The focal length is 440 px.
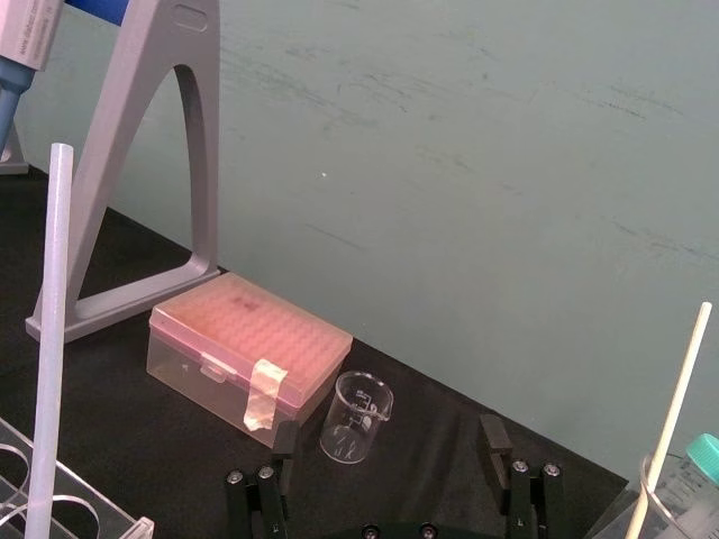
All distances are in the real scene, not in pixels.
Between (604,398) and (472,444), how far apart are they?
389mm

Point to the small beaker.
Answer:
[356,418]

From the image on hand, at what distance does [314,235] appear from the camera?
724 mm

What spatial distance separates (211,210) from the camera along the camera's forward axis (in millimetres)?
383

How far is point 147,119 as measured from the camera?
0.76 meters

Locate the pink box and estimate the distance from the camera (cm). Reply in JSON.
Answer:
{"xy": [242, 349], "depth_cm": 28.1}

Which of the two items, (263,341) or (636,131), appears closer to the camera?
(263,341)

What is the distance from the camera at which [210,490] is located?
247mm

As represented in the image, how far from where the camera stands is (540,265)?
0.61m

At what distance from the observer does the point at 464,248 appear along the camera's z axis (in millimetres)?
643

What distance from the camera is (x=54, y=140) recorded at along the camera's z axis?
0.85 meters

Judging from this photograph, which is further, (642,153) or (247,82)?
(247,82)

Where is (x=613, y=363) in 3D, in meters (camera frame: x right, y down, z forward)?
(0.350, 0.121, 0.614)

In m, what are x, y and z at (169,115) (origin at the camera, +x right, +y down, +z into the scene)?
(-0.328, -0.272, 0.740)

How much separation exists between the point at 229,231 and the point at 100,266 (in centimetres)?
38.9

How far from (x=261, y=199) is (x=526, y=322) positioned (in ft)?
1.52

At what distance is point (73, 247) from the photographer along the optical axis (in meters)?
0.28

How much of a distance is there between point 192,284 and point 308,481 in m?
0.21

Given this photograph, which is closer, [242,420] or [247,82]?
[242,420]
